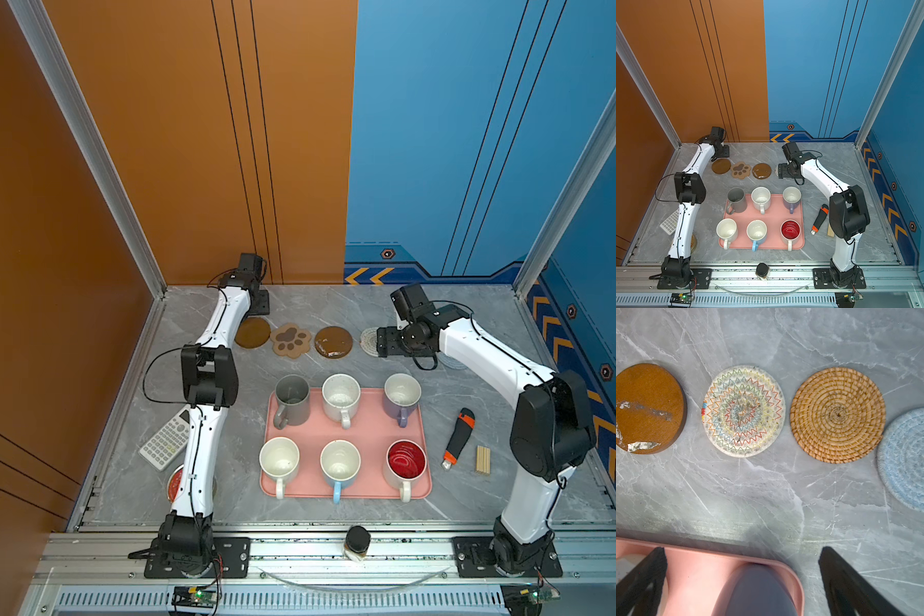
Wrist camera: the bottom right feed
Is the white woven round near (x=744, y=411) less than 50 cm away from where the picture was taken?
yep
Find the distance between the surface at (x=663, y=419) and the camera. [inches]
The camera is 7.8 in from the surface at (x=663, y=419).
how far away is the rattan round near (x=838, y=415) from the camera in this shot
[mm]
The depth is 216 mm.
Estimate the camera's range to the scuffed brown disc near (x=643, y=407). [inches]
Maybe 7.7 in.
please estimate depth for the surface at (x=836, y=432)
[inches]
The surface at (x=836, y=432) sits about 8.4 in away.
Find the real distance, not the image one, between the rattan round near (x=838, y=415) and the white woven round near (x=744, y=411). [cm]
Just about 11.1 cm.
